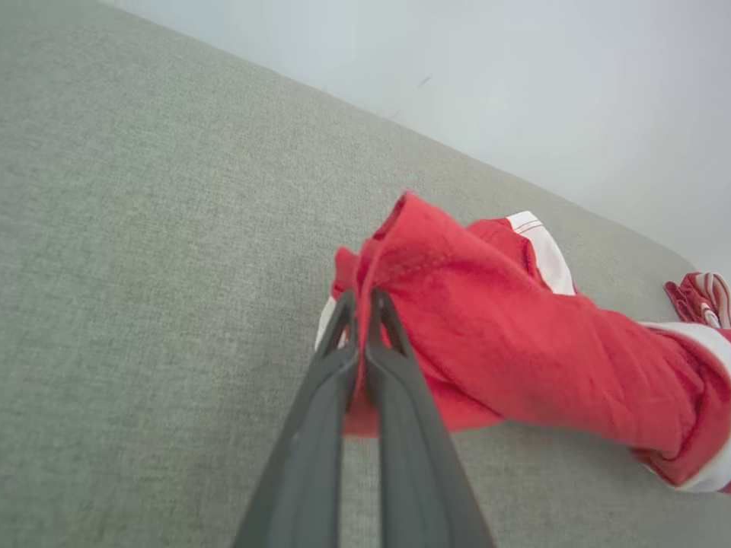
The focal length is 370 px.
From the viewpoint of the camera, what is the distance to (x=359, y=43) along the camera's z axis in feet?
1.454

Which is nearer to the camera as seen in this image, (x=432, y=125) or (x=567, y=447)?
(x=567, y=447)

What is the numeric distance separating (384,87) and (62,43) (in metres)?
0.371

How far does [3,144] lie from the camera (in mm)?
142

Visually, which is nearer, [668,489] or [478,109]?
[668,489]

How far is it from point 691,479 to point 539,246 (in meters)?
0.156

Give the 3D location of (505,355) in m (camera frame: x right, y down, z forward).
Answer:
(0.045, 0.026, 0.121)

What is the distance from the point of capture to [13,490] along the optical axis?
92 millimetres

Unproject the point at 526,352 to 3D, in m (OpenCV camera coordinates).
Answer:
(0.052, 0.026, 0.123)

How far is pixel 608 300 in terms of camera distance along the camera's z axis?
0.302 metres

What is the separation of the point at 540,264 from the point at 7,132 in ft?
0.995

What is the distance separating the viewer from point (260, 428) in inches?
5.03

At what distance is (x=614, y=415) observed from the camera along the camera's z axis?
5.88 inches

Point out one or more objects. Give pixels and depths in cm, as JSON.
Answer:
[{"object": "red cloth", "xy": [480, 326], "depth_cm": 11.8}]

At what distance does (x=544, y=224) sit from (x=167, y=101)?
1.036 ft

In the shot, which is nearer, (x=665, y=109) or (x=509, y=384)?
(x=509, y=384)

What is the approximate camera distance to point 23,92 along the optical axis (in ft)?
0.534

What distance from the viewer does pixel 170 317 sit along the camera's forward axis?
5.25 inches
